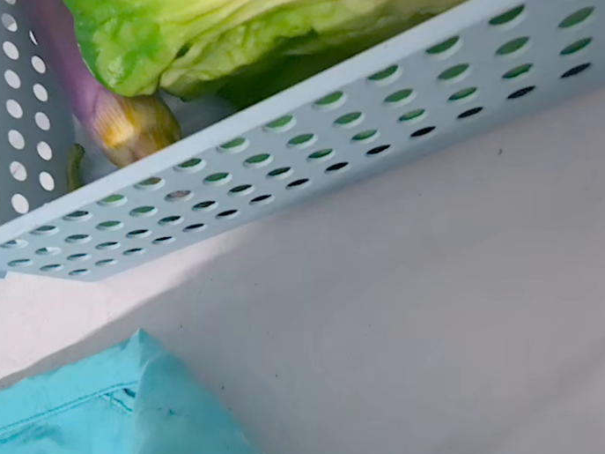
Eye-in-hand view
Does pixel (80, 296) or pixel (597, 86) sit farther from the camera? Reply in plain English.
Out of pixel (80, 296) and pixel (597, 86), the one further from the camera is pixel (80, 296).
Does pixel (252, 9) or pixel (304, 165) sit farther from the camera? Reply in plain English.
Out of pixel (252, 9) and pixel (304, 165), the one further from the camera is pixel (304, 165).
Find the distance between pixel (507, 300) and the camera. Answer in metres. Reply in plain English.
From the viewpoint of this photo, pixel (507, 300) is 0.195 m away.
